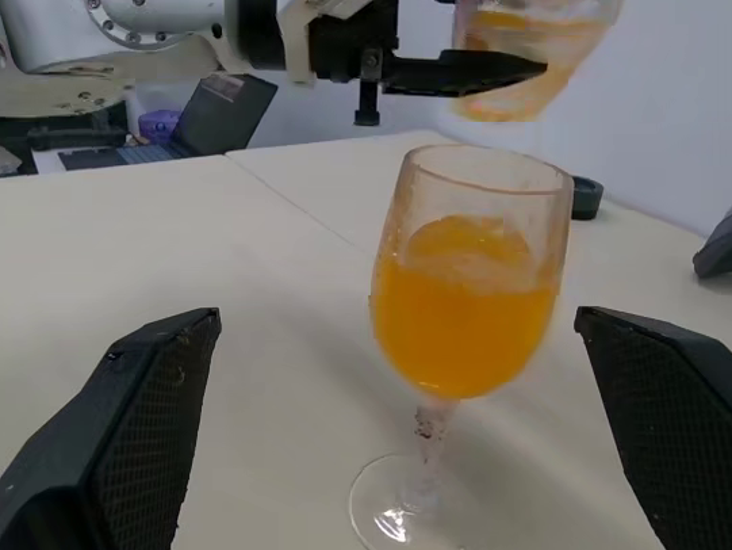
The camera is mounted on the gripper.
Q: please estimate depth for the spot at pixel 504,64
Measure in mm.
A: Roughly 233 millimeters.
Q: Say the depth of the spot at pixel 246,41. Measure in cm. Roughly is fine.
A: Its depth is about 24 centimeters.
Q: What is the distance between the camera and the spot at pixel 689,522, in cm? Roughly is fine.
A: Its depth is about 7 centimeters.
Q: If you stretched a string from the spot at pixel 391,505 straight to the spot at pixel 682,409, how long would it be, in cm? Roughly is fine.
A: ~22 centimeters
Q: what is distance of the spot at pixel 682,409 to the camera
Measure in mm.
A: I'd estimate 74 millimeters.
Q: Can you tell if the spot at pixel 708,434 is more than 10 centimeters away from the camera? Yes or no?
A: no
